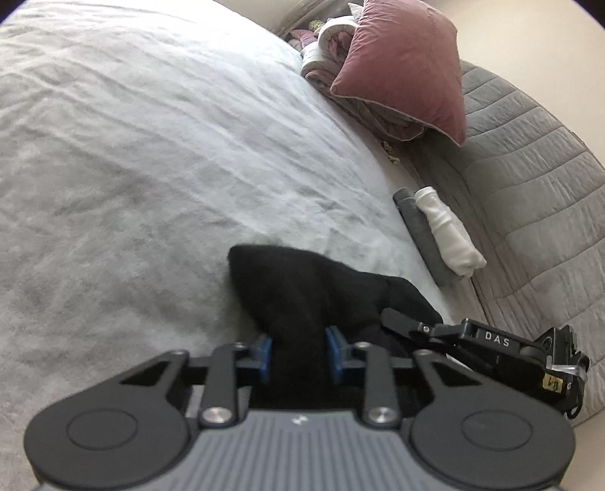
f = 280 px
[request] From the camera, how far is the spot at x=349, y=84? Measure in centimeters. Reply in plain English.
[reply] About 64.4 centimetres.
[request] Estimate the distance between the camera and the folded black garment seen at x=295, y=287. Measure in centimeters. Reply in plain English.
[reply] Close to 15.9 centimetres.
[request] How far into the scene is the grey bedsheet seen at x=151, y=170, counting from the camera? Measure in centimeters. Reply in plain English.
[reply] I'd estimate 16.8 centimetres.
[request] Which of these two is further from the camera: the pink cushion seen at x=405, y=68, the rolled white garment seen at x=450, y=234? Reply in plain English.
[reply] The pink cushion, it's more distant.
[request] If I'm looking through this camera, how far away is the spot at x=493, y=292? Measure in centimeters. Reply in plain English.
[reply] Its depth is about 59.9 centimetres.
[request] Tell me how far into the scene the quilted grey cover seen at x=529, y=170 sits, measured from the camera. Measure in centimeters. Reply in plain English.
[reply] About 62.9 centimetres.
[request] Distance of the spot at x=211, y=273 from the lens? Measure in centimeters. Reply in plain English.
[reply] 16.3 centimetres.
